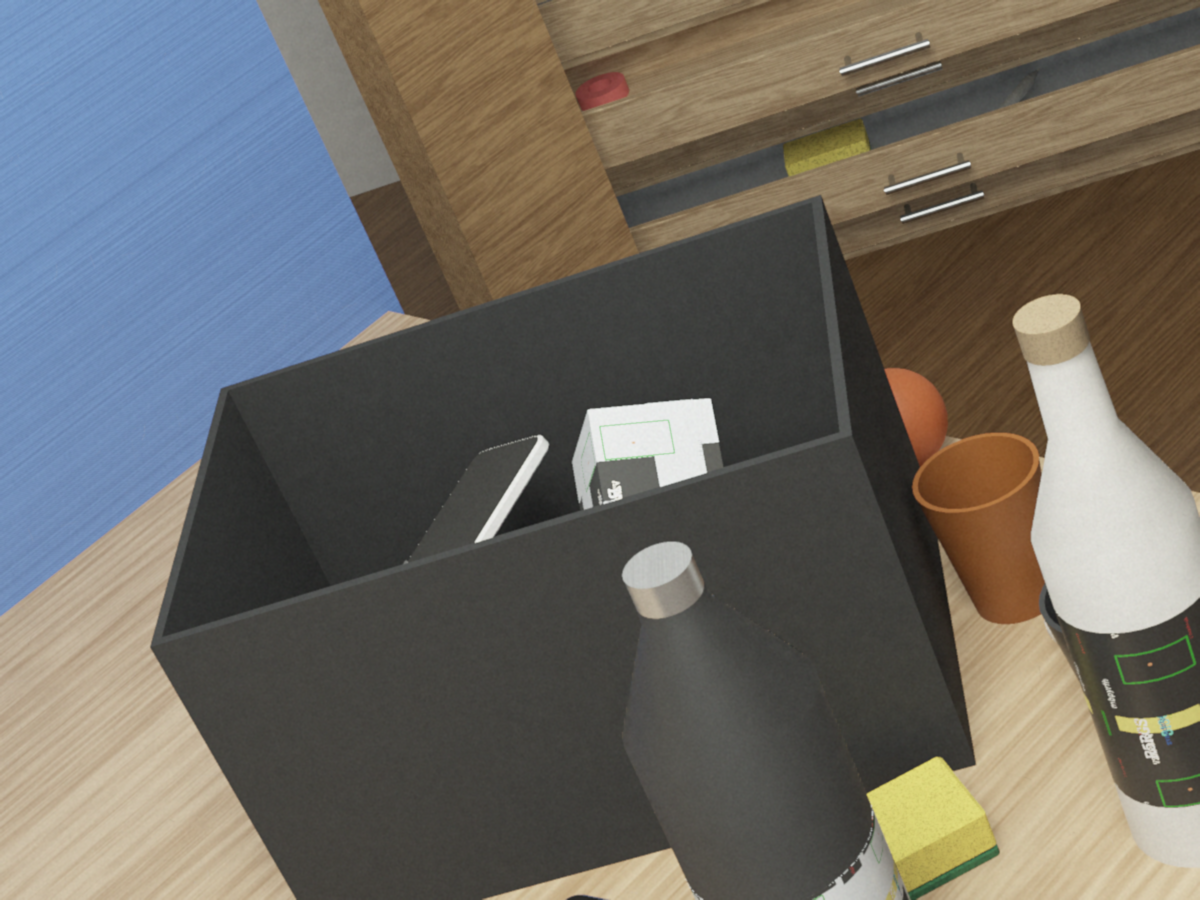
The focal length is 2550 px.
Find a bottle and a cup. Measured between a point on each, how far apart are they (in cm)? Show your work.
Bottle: pixel (1120, 582), depth ≈ 114.3 cm
Cup: pixel (990, 529), depth ≈ 139.4 cm
Offset across the image ≈ 2.6 cm
Depth offset = 139.4 - 114.3 = 25.1 cm
Total distance = √(offset across the image² + depth offset²) = √(2.6² + 25.1²) = 25.2 cm
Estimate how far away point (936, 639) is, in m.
1.35
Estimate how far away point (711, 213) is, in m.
3.09
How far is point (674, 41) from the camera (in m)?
3.18
